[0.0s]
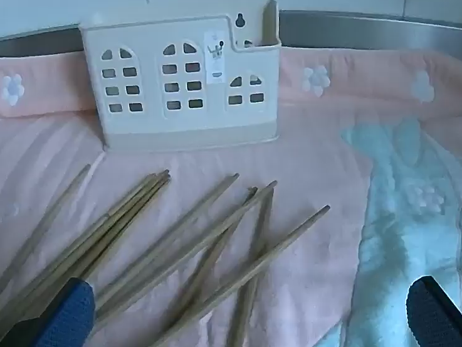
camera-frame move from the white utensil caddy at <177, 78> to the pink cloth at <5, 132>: 26.3 cm to the left, 3.5 cm down and 9.3 cm forward
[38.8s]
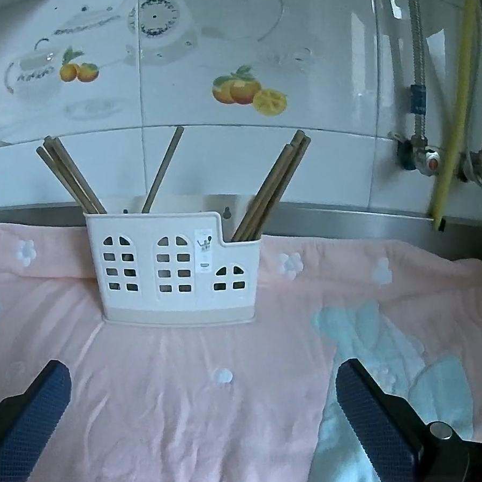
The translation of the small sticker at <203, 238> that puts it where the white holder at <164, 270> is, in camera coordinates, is 4.2 cm to the left, 3.3 cm down and 1.9 cm forward.
